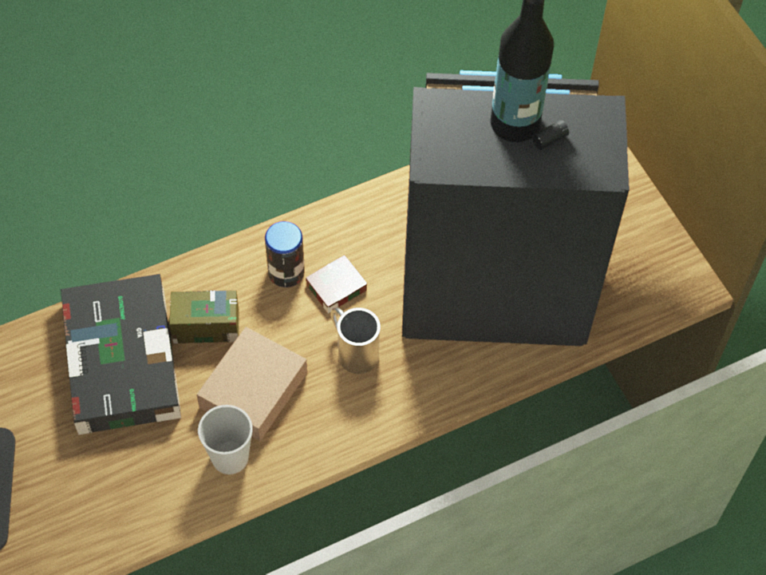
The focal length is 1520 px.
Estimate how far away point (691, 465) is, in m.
2.78
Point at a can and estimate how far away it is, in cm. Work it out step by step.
Pixel: (285, 254)
Edge pixels: (266, 255), (303, 253)
Apparent size = sqrt((303 - 266)^2 + (255 - 253)^2) = 37 px
Real size: about 6.3 cm
Depth = focal length * real size / apparent size = 1520 * 6.3 / 37 = 258.8 cm
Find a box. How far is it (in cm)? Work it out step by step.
Pixel: (336, 283)
Edge pixels: (315, 296), (357, 271)
Apparent size = sqrt((357 - 315)^2 + (296 - 271)^2) = 49 px
Real size: about 8.6 cm
Depth = focal length * real size / apparent size = 1520 * 8.6 / 49 = 266.8 cm
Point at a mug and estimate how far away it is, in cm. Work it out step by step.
Pixel: (357, 339)
Edge pixels: (355, 308), (355, 373)
Apparent size = 373 - 308 = 65 px
Real size: about 11.5 cm
Depth = focal length * real size / apparent size = 1520 * 11.5 / 65 = 268.9 cm
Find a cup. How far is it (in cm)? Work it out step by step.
Pixel: (227, 438)
Edge pixels: (225, 405), (225, 473)
Apparent size = 473 - 405 = 68 px
Real size: about 11.5 cm
Depth = focal length * real size / apparent size = 1520 * 11.5 / 68 = 257.1 cm
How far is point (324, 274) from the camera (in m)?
2.69
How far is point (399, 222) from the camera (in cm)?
277.8
